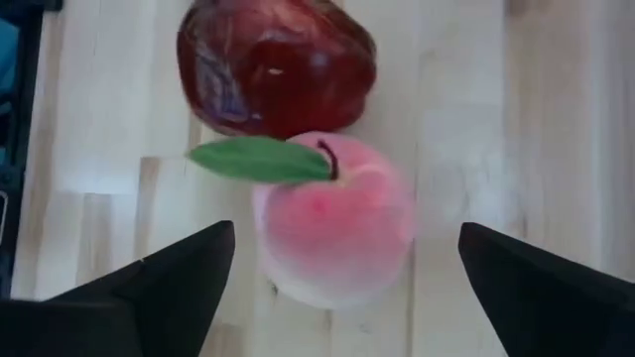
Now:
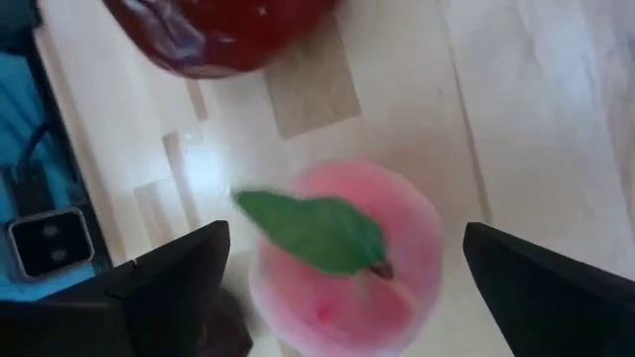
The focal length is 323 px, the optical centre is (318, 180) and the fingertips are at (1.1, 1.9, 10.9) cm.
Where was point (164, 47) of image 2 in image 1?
[207, 98]
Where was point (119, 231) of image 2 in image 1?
[43, 231]
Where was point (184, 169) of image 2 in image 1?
[153, 196]
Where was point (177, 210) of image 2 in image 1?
[126, 232]
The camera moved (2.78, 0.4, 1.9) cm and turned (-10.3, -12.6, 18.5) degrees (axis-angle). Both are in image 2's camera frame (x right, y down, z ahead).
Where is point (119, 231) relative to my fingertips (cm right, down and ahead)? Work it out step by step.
Match in image 1: (43, 231)
Lens distortion: small
With the camera's turn undone = (43, 231) rotated by (10.3, 12.6, -18.5) degrees = (168, 231)
Disparity in x = 168 − 119 = 49 px
Pixels from centre = 168 − 318 = -150 px
Depth = (focal length × move right − pixels from centre × move ahead) / disparity = (323 × 2.78 − (-150) × 1.9) / 49 = (897.94 − (-285)) / 49 = 1182.94 / 49 = 24.1 cm
Right of the camera ≈ -15.0 cm
Down from the camera ≈ 3.8 cm
From the fingertips = (right, down, depth) − fingertips = (-15.0, 3.8, 24.1) − (1.1, 1.9, 10.9) = (-16.1, 1.9, 13.2) cm
If I closed now, would that point be between the fingertips? no
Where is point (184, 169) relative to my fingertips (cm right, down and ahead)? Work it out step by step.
Match in image 1: (153, 196)
Lens distortion: small
With the camera's turn undone = (153, 196) rotated by (10.3, 12.6, -18.5) degrees = (238, 176)
Disparity in x = 238 − 184 = 54 px
Pixels from centre = 238 − 318 = -80 px
Depth = (focal length × move right − pixels from centre × move ahead) / disparity = (323 × 2.78 − (-80) × 1.9) / 54 = (897.94 − (-152)) / 54 = 1049.94 / 54 = 19.4 cm
Right of the camera = (x − centre x) × depth / focal length = (184 − 318) × 19.4 / 323 = -8.0 cm
Down from the camera = (y − centre y) × depth / focal length = (169 − 180) × 19.4 / 323 = -0.7 cm
From the fingertips = (right, down, depth) − fingertips = (-8.0, -0.7, 19.4) − (1.1, 1.9, 10.9) = (-9.1, -2.6, 8.5) cm
If I closed now, would that point be between the fingertips? no
